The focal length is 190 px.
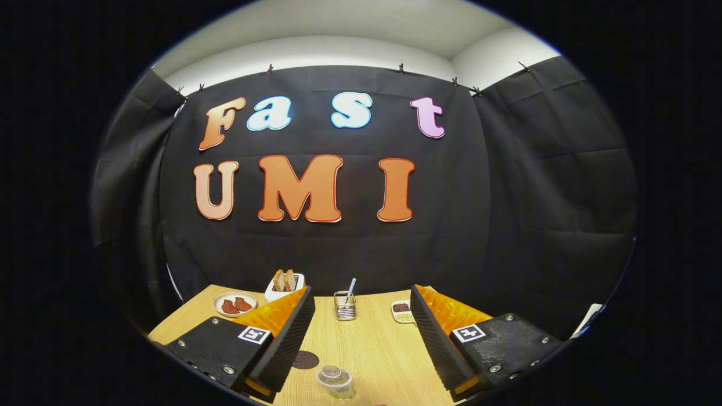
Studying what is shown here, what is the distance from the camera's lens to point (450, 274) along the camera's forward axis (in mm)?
801

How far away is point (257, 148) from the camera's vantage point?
73.3 cm

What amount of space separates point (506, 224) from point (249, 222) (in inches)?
48.36

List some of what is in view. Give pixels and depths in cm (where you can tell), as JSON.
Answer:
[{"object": "utensil", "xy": [351, 287], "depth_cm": 64.4}, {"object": "round dark coaster", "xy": [304, 359]}, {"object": "small clear cup", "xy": [334, 381]}, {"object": "wooden table", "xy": [369, 348], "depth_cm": 40.0}]

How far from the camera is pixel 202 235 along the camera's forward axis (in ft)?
2.33

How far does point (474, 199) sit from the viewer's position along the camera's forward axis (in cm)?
82.9

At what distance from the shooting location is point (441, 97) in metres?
0.86

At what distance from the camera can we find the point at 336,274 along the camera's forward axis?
75.0 cm

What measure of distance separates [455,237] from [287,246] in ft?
2.47

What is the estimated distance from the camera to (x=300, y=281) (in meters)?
0.60

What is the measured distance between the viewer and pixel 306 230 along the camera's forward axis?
736 mm

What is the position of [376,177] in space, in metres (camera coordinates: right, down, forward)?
(0.065, -0.121, 0.767)

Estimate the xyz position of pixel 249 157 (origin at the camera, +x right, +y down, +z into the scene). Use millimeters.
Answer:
(-500, -240, 728)

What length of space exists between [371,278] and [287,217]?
466 millimetres

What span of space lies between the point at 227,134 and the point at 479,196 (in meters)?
1.32
